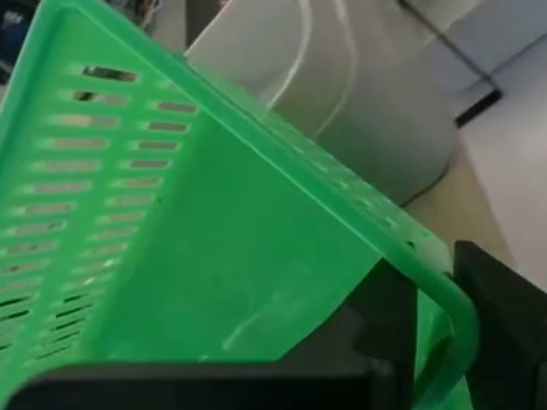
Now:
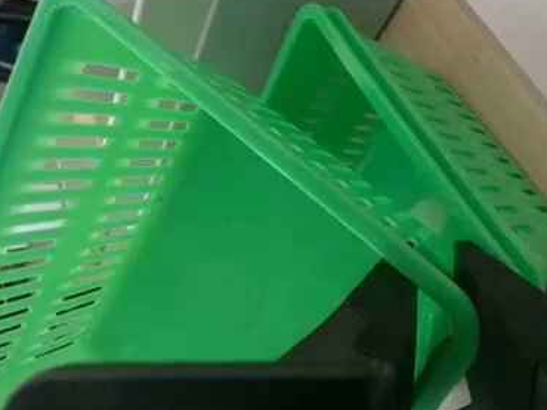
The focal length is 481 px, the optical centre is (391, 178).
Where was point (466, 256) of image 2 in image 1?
on the gripper
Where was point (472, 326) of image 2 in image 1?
on the gripper
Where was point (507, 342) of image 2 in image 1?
on the gripper
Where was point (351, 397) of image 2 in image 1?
on the gripper
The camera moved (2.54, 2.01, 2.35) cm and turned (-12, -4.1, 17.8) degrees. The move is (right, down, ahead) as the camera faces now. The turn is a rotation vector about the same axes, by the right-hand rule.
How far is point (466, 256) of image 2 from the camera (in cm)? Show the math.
Same point in image 1: it moves with the camera, so can't triangulate
Estimated depth ~ 9.7 cm
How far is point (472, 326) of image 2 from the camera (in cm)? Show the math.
Same point in image 1: it moves with the camera, so can't triangulate
Estimated depth ~ 8.2 cm
